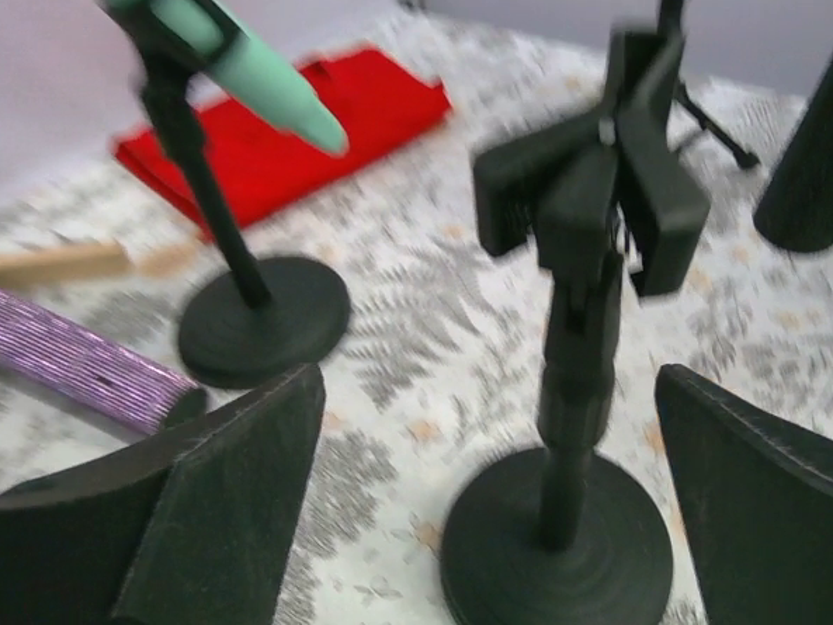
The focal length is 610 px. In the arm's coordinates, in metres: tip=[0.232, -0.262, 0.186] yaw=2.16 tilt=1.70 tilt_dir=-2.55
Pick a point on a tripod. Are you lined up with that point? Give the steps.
Tripod: pixel (554, 541)
Going straight down, the gripper lands: below the image
Gap right in the image: about 0.023 m
Gap up in the image: about 0.024 m
Image right, in the arm's axes = (cos(yaw), sin(yaw)) = (cos(2.16), sin(2.16)) = (-0.556, 0.831)
Image up, in the arm's axes = (-sin(yaw), cos(yaw)) = (-0.831, -0.556)
Move = gap right * image right + gap up * image up = 0.023 * (-0.556, 0.831) + 0.024 * (-0.831, -0.556) = (-0.033, 0.006) m
New position = tip + move = (0.232, -0.262) + (-0.033, 0.006) = (0.199, -0.256) m
Distance to move = sqrt((-0.033)^2 + 0.006^2) = 0.034 m
Lined up (within 0.02 m)? 0.034 >= 0.02, so no
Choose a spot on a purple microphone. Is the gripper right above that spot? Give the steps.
Purple microphone: pixel (33, 343)
Going straight down, the gripper lands: below the image
Gap right in the image: about -0.270 m
Gap up in the image: about 0.135 m
Image right, in the arm's axes = (cos(yaw), sin(yaw)) = (cos(2.16), sin(2.16)) = (-0.556, 0.831)
Image up, in the arm's axes = (-sin(yaw), cos(yaw)) = (-0.831, -0.556)
Move = gap right * image right + gap up * image up = -0.270 * (-0.556, 0.831) + 0.135 * (-0.831, -0.556) = (0.038, -0.299) m
New position = tip + move = (0.232, -0.262) + (0.038, -0.299) = (0.270, -0.561) m
Distance to move = sqrt(0.038^2 + (-0.299)^2) = 0.301 m
Lined up (within 0.02 m)? 0.301 >= 0.02, so no
